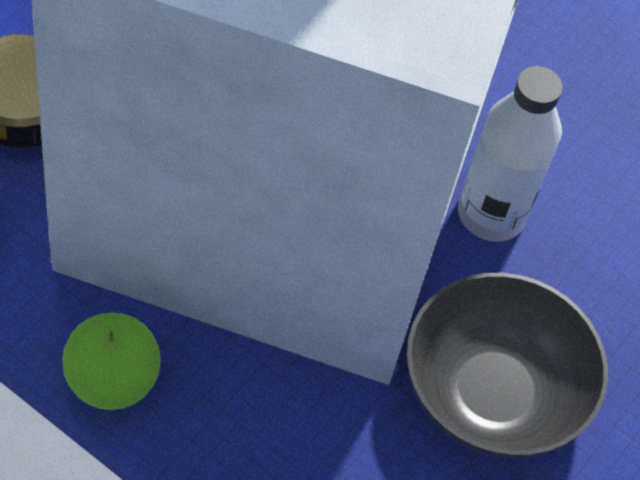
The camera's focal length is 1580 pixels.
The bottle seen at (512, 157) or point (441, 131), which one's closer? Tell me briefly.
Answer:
Looks like point (441, 131).
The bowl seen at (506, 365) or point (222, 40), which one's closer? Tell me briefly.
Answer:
Looks like point (222, 40).
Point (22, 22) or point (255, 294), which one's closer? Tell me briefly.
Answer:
Looks like point (255, 294).
